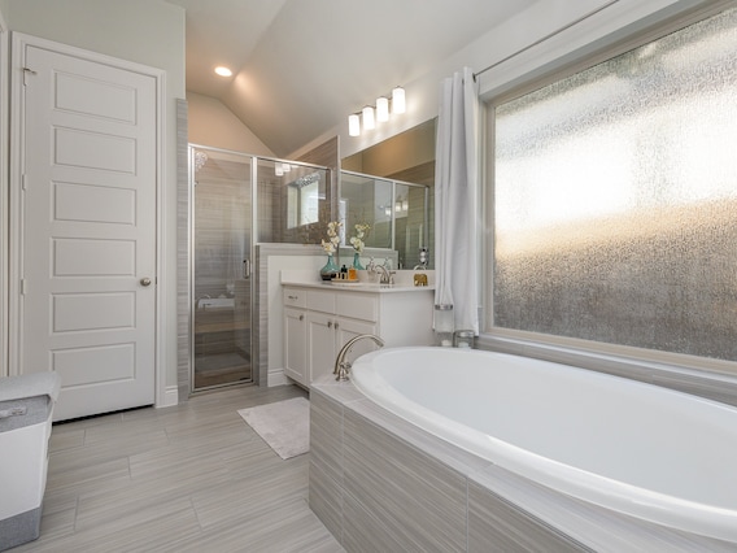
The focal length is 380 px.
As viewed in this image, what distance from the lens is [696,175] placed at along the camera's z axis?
4.90 ft

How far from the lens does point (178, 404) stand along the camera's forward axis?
281 cm

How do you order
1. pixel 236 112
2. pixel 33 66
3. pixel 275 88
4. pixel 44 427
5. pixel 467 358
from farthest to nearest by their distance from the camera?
pixel 236 112 → pixel 275 88 → pixel 33 66 → pixel 467 358 → pixel 44 427

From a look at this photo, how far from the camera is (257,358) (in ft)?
10.6

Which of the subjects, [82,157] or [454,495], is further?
[82,157]

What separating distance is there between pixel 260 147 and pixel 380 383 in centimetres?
427

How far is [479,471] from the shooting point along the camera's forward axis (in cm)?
84

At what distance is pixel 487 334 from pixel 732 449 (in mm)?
1337

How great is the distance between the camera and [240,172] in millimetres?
3283

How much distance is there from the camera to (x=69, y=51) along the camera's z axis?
2.51 meters

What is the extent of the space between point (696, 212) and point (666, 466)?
3.29 ft

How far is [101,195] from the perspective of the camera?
2.60m

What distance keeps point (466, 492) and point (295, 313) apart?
238 cm

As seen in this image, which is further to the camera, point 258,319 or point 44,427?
point 258,319

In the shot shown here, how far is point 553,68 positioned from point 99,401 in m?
3.39

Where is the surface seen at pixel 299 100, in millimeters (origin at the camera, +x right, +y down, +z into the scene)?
(-649, -1660, 3662)

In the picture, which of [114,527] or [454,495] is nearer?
[454,495]

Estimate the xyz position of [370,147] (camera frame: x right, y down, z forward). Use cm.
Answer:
(2, -104, 311)

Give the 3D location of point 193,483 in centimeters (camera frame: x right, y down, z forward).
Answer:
(-78, 93, 177)

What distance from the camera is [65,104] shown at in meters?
2.50

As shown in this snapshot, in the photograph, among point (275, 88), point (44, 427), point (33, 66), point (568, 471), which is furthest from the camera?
point (275, 88)

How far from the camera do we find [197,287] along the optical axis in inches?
121

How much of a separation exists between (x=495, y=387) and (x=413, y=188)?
1.58 m
